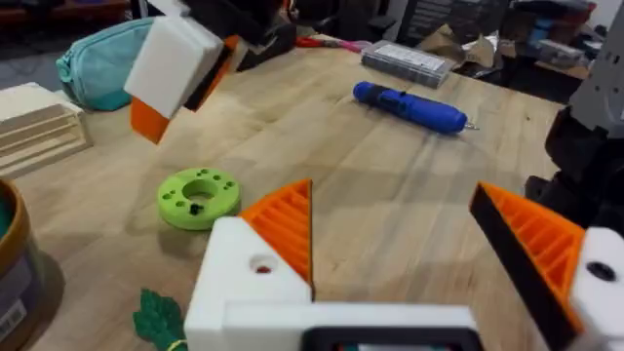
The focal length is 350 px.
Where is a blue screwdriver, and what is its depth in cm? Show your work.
Location: (434, 115)
Edges: (354, 89), (475, 129)
Apparent size = √((475 − 354)² + (129 − 89)²) = 127 px
Physical size ≈ 23.1 cm
Depth = focal length × physical size / apparent size = 350 × 23.1 / 127 = 63.7 cm
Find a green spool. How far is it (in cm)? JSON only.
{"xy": [200, 191], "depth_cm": 41.3}
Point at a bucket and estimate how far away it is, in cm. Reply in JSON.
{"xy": [20, 263], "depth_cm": 23.3}
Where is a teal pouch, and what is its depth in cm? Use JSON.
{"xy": [94, 66], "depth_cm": 50.5}
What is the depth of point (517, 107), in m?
0.752
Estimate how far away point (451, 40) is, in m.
1.476
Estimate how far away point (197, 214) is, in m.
0.363
